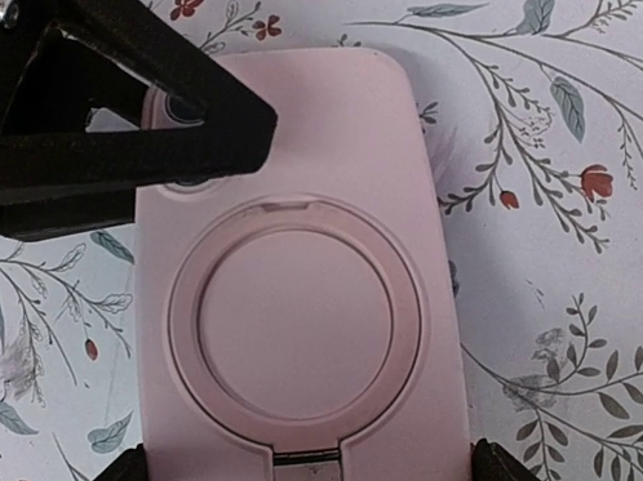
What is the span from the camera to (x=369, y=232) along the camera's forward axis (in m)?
0.099

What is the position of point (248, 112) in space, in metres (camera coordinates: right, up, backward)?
(-0.016, 0.028, -0.091)

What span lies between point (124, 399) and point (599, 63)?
0.205m

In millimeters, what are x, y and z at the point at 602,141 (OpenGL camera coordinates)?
(90, 32, -120)

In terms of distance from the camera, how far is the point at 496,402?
11.4 cm

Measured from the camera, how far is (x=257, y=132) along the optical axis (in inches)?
3.64

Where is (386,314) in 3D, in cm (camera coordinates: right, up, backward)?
(1.4, -1.6, -9.4)

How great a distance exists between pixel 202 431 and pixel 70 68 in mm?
115

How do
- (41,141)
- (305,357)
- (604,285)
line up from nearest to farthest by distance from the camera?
1. (41,141)
2. (305,357)
3. (604,285)

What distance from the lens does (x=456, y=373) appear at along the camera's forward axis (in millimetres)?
93

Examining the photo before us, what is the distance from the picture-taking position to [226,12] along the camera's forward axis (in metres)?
0.161

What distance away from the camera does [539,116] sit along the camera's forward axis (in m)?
0.126

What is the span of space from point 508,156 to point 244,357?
96 mm

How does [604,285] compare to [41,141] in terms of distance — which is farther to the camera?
[604,285]

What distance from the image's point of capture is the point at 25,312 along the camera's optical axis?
158mm

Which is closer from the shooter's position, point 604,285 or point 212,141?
point 212,141

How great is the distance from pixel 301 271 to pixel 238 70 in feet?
0.191

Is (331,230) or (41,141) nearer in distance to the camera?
(41,141)

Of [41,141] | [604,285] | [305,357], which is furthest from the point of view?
[604,285]

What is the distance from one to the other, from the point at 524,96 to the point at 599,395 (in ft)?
0.314

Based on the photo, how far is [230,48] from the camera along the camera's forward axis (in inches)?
6.17

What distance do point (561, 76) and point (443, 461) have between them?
123 millimetres

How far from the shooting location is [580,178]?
0.119 metres
